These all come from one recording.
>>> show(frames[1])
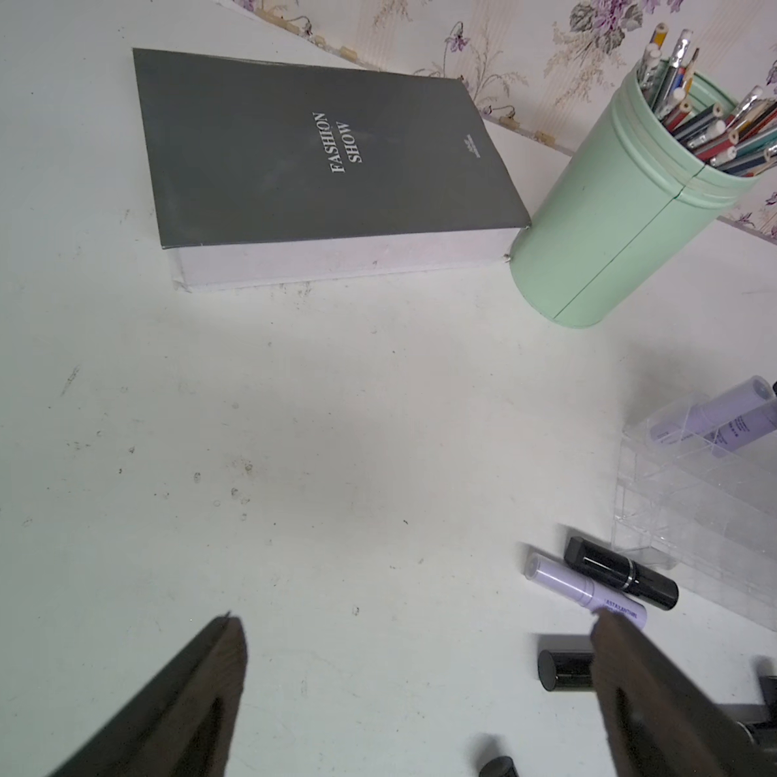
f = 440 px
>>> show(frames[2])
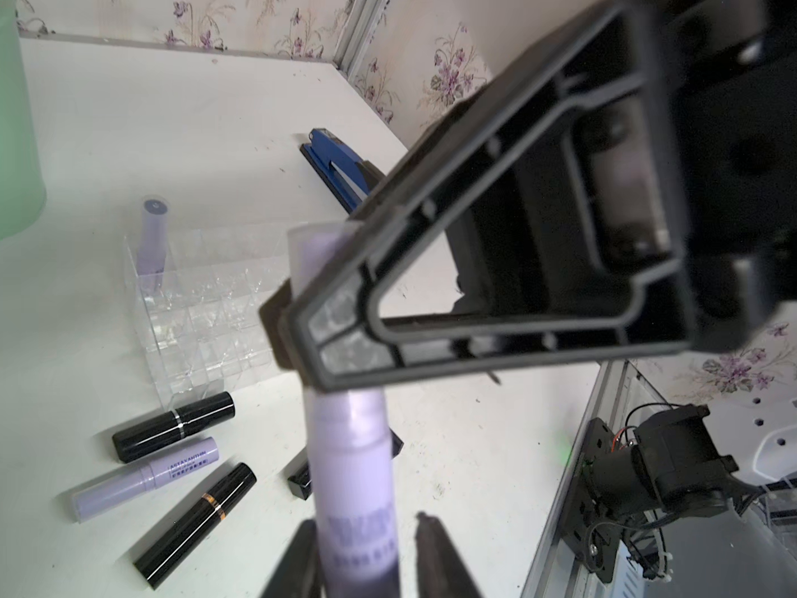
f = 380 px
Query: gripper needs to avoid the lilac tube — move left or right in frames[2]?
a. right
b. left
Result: a
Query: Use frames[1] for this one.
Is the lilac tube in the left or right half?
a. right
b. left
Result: a
